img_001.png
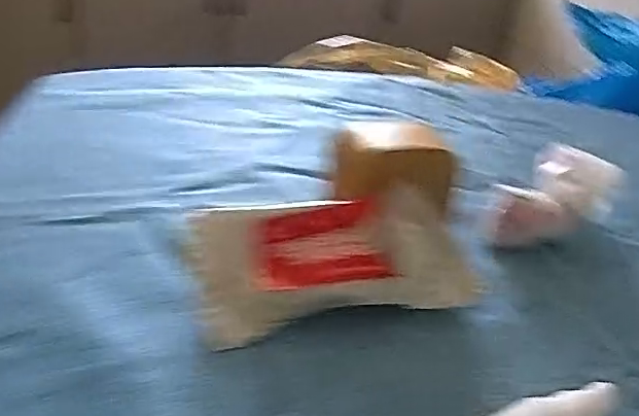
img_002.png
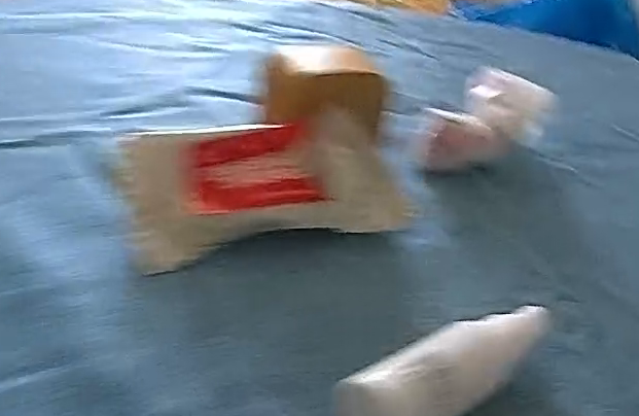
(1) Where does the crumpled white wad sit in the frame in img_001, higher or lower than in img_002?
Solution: Lower
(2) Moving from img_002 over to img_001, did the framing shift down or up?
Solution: Up
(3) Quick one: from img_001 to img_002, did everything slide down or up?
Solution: Up
